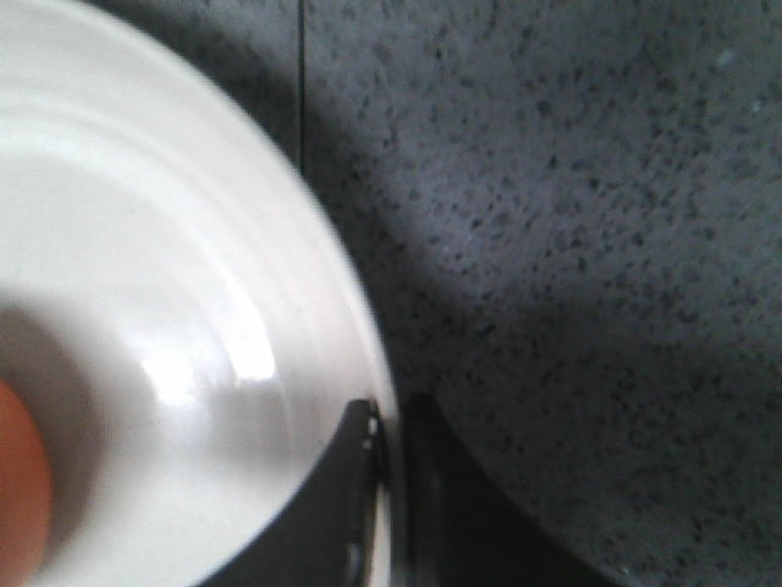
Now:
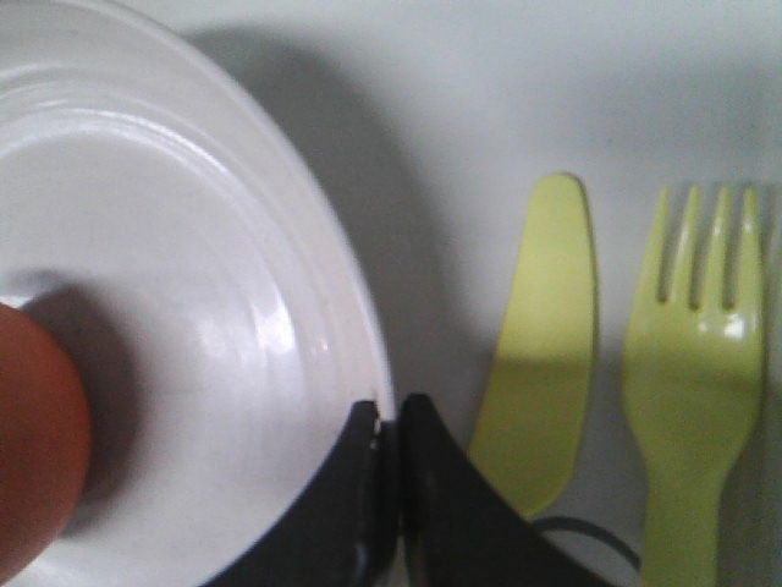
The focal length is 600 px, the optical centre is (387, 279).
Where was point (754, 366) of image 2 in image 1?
out of view
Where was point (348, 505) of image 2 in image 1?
on the gripper
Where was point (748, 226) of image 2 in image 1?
out of view
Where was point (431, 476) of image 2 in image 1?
on the gripper
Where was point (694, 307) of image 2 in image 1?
out of view
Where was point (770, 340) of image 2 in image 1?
out of view
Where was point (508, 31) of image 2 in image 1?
out of view
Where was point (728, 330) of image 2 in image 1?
out of view
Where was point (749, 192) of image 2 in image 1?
out of view
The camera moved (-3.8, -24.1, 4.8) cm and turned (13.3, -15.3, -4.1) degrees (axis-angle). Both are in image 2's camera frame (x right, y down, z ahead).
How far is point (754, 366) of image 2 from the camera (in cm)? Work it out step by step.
In image 1: out of view, so can't triangulate
Estimated depth ~ 11.7 cm
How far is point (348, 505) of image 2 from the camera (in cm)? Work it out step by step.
In image 1: it moves with the camera, so can't triangulate
Estimated depth ~ 7.7 cm
